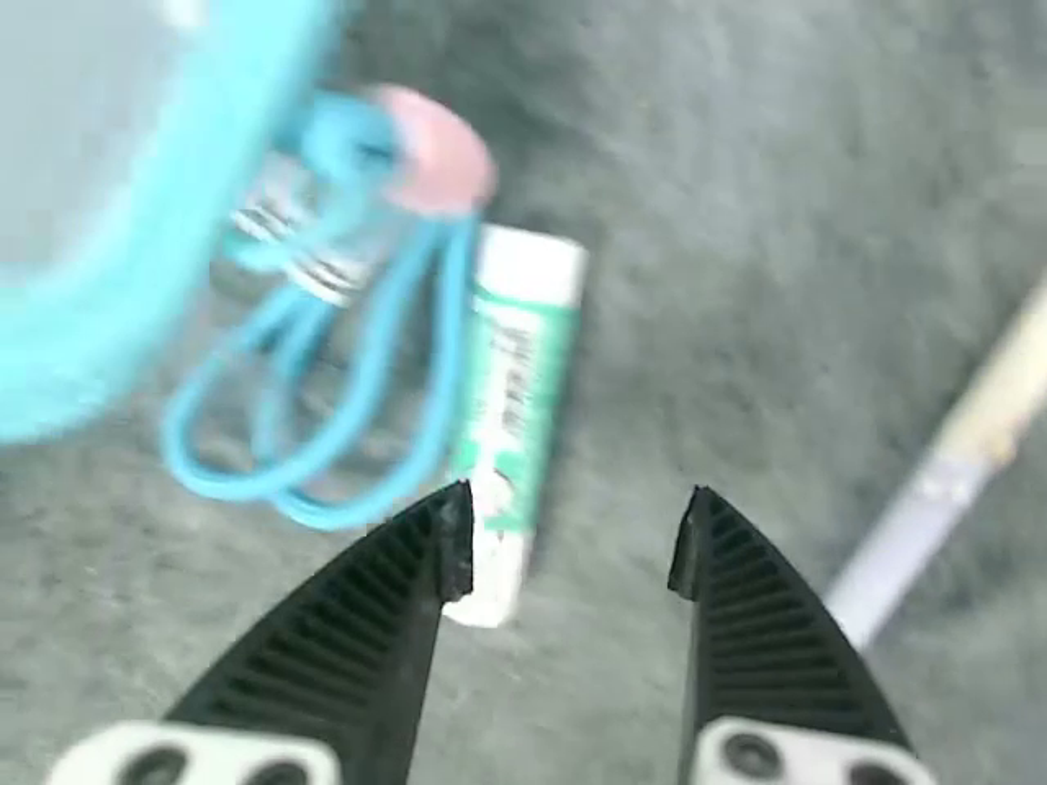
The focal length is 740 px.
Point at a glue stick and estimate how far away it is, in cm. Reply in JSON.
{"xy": [529, 273], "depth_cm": 14.3}
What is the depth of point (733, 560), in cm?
10.9
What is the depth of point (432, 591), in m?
0.11
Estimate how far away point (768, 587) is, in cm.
10.3
